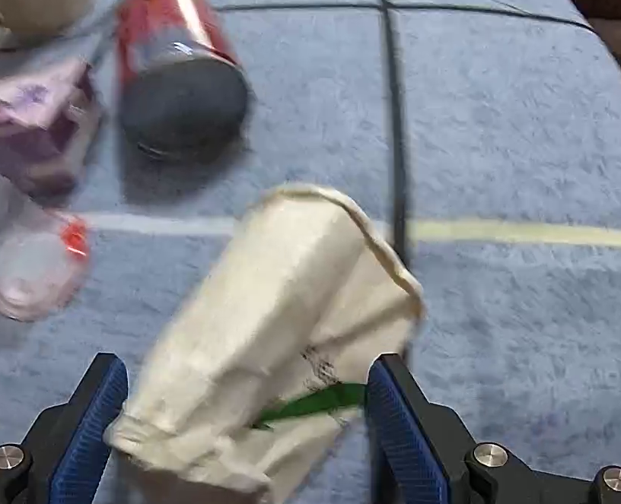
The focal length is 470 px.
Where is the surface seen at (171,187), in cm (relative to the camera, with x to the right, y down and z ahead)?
(-5.3, -2.5, 17.4)

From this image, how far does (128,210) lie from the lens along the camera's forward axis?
0.17 metres

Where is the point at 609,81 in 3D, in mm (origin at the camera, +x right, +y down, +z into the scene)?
(160, -87, 197)

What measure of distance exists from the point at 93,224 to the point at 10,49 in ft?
0.71

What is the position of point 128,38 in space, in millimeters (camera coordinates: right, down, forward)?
(-71, -87, 164)

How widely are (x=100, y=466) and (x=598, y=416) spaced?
0.14 m

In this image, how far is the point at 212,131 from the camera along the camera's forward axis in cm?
17.8

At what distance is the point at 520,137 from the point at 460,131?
0.087 feet

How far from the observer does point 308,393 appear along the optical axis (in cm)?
11.1

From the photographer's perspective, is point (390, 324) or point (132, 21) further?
point (132, 21)

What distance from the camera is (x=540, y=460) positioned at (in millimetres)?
112

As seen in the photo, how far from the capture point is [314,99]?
0.639 feet

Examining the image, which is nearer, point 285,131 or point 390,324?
point 390,324

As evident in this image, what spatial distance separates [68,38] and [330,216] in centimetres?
25.3

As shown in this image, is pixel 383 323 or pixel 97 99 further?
pixel 97 99

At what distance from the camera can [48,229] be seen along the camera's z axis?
165mm

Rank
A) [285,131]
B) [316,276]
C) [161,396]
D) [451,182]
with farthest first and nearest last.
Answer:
[285,131]
[451,182]
[316,276]
[161,396]

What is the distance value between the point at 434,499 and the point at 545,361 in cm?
7.5

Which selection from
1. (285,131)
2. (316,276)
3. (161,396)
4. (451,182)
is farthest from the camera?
(285,131)

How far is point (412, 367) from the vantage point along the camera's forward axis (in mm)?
130

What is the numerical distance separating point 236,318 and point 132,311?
2.50 inches

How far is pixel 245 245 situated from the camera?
0.372ft

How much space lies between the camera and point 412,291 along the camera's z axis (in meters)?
0.13
